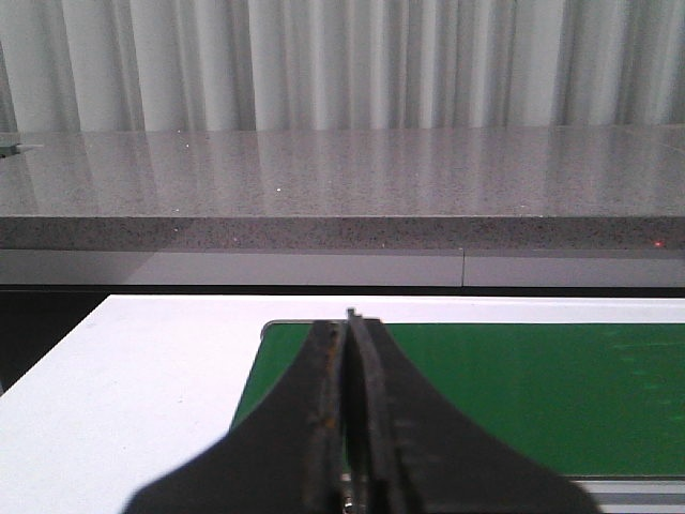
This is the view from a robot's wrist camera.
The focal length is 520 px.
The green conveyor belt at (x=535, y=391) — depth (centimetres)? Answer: The camera is 32.5 cm from the green conveyor belt at (x=535, y=391).
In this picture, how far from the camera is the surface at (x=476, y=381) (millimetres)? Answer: The surface at (x=476, y=381) sits about 337 mm away.
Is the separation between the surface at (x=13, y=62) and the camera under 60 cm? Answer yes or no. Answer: no
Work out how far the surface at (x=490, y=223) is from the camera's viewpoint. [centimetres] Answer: Approximately 56.3 cm.
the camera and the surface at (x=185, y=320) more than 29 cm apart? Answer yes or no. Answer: yes
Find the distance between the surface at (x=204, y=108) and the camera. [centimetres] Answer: 116.2 cm from the camera.
